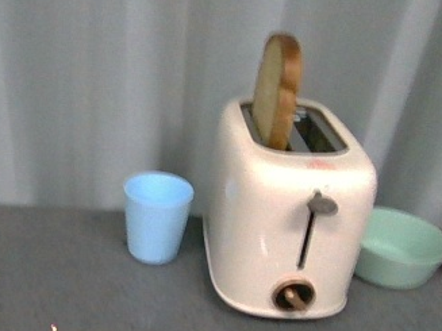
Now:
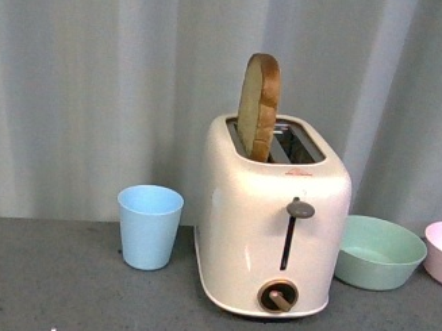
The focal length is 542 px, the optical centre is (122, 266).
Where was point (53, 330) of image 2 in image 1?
[53, 328]
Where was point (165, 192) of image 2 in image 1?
[174, 183]
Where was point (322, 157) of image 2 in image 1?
[343, 146]
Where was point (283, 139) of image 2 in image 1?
[301, 127]
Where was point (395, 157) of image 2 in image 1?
[417, 146]
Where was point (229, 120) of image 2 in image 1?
[243, 106]
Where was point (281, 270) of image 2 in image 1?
[299, 269]
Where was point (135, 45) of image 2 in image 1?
[144, 23]
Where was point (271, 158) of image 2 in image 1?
[289, 147]
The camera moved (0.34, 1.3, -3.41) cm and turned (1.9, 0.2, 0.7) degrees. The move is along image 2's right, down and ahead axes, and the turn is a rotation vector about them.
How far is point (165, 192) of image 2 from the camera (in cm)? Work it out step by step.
Match in image 1: (174, 183)
Lens distortion: small
Corrected for the turn = (174, 183) rotated by (-1.9, -0.2, -0.7) degrees = (171, 201)
Parallax in y = 201 − 192 = 9 px, too small to triangulate
Depth by eye ≈ 66.5 cm
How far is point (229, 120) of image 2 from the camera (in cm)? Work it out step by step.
Match in image 1: (243, 106)
Lens distortion: small
Corrected for the turn = (243, 106) rotated by (-1.9, -0.2, -0.7) degrees = (238, 124)
Parallax in x = 238 − 229 = 9 px, too small to triangulate
Depth by eye ≈ 65.5 cm
